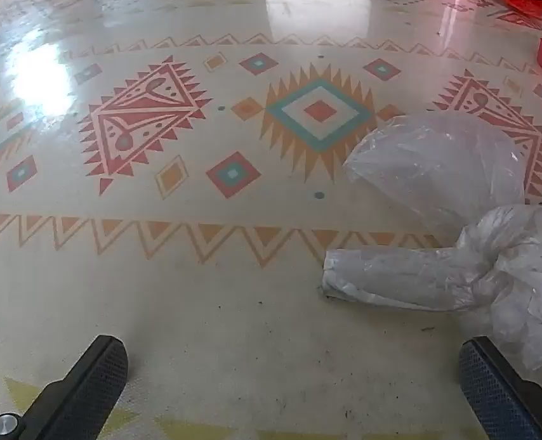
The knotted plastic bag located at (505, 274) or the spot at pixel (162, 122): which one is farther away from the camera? the spot at pixel (162, 122)
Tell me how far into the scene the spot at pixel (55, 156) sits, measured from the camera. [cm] around 17.9cm
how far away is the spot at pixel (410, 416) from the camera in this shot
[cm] around 10.1cm
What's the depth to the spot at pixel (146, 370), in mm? around 114mm
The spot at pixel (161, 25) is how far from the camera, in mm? around 264mm
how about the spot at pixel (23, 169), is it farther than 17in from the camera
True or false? false
